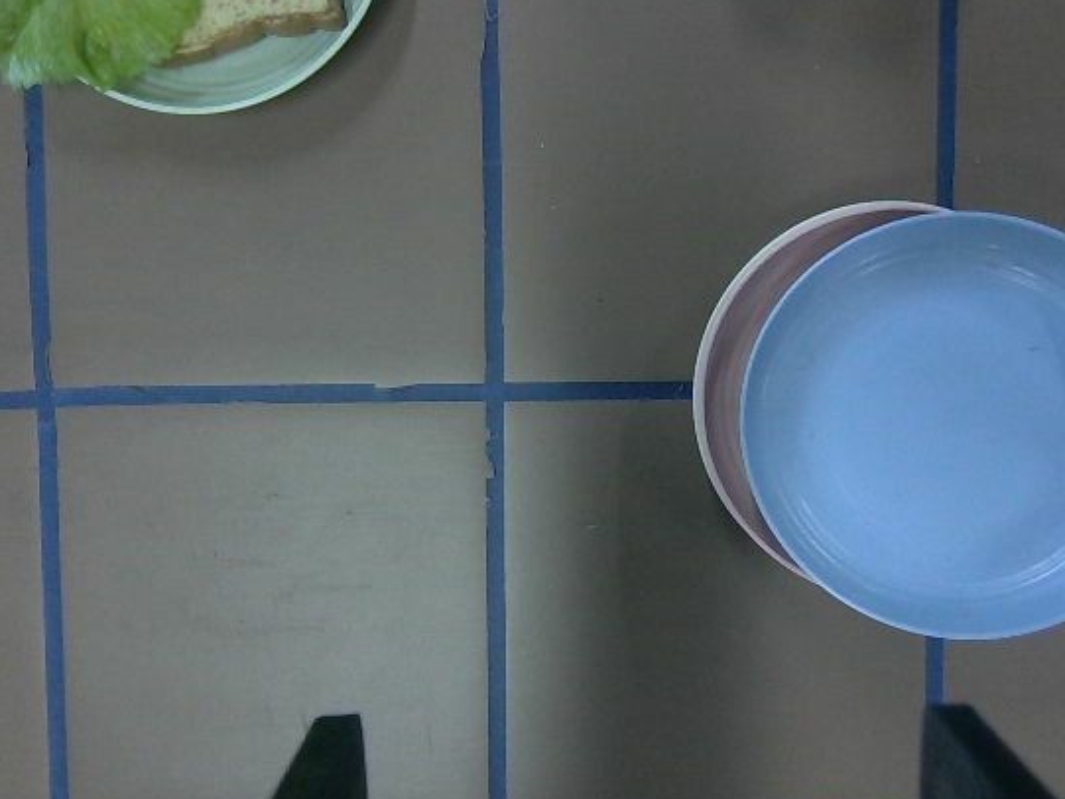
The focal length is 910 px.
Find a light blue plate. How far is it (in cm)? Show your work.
Location: (961, 384)
Edges: (941, 634), (986, 215)
Size in the image = √((986 − 941)² + (634 − 215)²) = 421 px
Actual size ≈ 19.8 cm
Depth = focal length × actual size ÷ size in the image = 910 × 19.8 ÷ 421 = 42.8 cm
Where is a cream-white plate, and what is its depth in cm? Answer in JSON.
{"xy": [256, 73], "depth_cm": 47.4}
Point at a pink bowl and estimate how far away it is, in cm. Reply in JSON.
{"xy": [794, 250], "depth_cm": 46.4}
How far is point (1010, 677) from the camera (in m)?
0.51
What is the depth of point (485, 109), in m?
0.49
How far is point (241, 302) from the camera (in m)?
0.49
